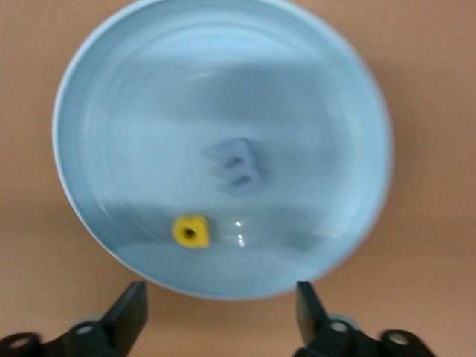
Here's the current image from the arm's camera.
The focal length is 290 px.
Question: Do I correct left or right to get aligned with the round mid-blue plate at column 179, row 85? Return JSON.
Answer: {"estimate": "left"}

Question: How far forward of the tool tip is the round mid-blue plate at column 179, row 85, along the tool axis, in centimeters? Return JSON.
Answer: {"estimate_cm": 1.4}

